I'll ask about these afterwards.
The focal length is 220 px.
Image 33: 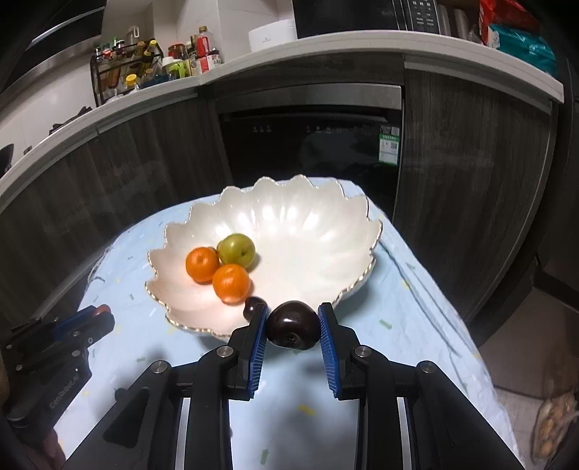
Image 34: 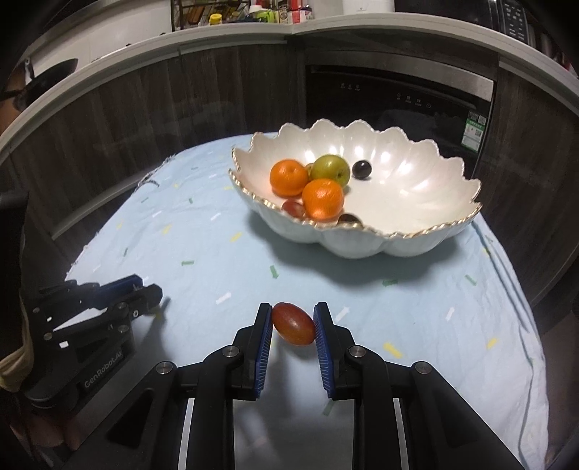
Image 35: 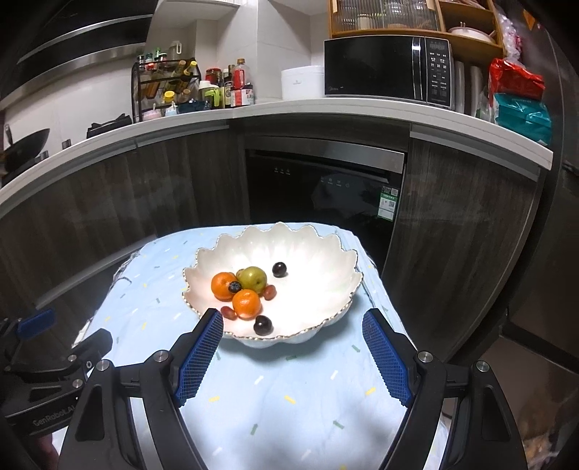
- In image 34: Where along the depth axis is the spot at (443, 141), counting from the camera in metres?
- about 0.366 m
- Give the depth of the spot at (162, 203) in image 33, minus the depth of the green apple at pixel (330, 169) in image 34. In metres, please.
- 0.399 m
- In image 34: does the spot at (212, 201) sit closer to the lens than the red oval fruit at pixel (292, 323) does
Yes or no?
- no
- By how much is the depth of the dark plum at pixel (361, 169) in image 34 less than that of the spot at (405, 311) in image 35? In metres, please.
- 0.297 m
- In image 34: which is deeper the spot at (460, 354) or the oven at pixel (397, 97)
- the oven at pixel (397, 97)
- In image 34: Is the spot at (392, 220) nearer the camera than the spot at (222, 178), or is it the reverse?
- the spot at (392, 220)
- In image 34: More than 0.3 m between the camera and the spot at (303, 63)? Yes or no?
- yes
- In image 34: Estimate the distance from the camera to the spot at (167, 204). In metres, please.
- about 0.281 m
